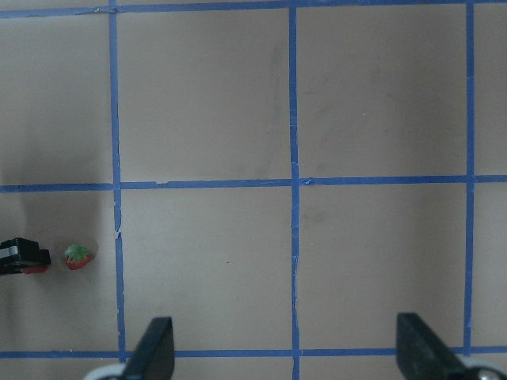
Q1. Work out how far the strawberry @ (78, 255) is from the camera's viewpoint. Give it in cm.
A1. About 48.4cm

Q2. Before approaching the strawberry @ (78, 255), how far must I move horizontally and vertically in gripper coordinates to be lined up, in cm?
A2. Left: 24.8cm, down: 6.0cm

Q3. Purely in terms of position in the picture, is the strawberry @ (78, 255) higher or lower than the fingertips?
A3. Higher

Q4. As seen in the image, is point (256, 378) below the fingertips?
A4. Yes

